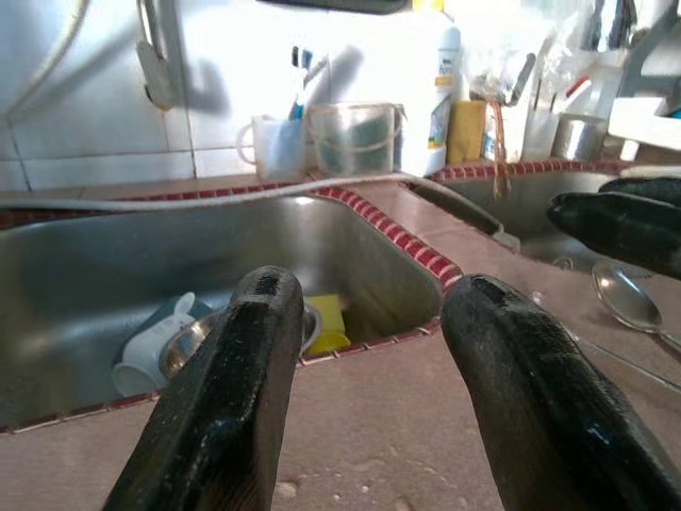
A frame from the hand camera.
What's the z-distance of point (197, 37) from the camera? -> 50.9 centimetres
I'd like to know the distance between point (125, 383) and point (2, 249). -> 18.5 centimetres
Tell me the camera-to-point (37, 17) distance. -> 44.6 centimetres
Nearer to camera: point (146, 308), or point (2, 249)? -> Point (2, 249)
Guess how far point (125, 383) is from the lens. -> 39.7 centimetres
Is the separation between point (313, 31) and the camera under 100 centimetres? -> Yes
